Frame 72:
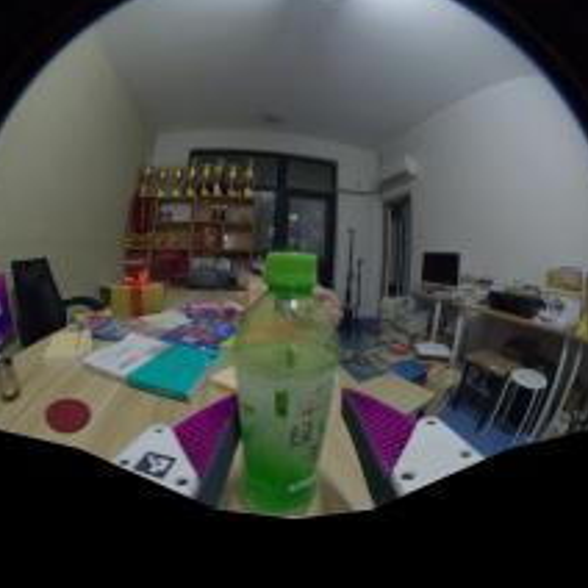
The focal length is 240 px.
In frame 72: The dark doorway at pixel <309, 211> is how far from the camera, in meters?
3.50
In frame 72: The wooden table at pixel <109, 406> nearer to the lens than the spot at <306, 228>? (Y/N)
Y
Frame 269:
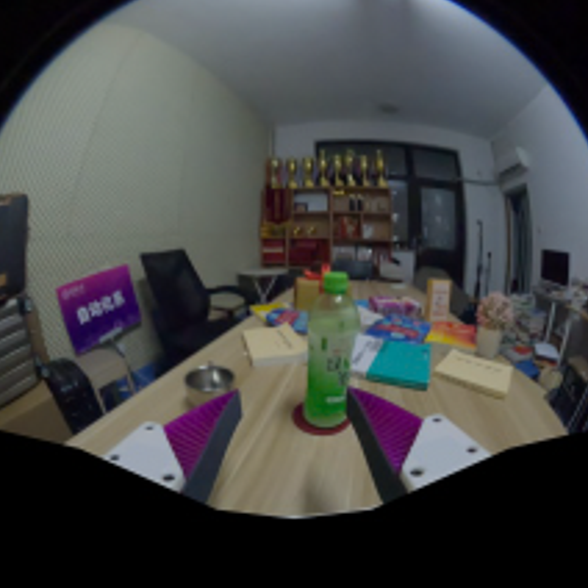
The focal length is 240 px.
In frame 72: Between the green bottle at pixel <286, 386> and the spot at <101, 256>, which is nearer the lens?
green bottle at pixel <286, 386>
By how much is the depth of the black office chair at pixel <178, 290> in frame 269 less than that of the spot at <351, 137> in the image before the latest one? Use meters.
1.67
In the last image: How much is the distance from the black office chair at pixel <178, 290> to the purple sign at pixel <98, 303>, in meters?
0.57
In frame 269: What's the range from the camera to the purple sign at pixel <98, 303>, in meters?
1.09
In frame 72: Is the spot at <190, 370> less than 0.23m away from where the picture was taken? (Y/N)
N
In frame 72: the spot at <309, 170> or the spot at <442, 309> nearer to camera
spot at <442, 309>
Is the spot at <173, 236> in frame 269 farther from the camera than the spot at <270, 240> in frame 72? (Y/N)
N
